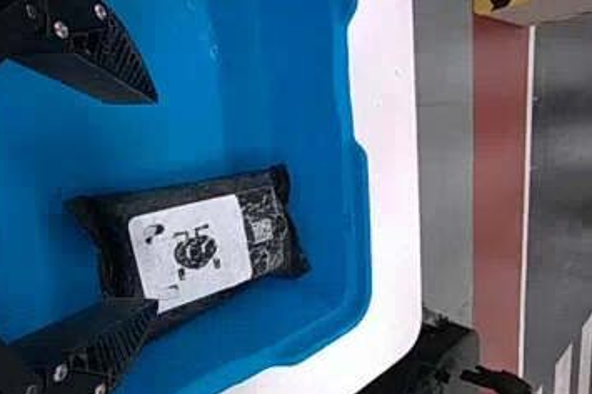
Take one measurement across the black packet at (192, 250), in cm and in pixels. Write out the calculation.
Real size: about 12.4 cm
Edges: (101, 271), (295, 227)
Size in the image = sqrt((295 - 101)^2 + (271 - 227)^2) = 199 px
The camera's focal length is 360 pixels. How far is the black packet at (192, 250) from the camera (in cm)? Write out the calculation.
Depth = focal length * real size / size in the image = 360 * 12.4 / 199 = 22.4 cm
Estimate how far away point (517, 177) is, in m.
2.615
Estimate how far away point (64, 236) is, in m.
0.198
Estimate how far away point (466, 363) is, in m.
1.437
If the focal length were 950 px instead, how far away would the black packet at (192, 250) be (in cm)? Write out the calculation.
Depth = focal length * real size / size in the image = 950 * 12.4 / 199 = 59.2 cm
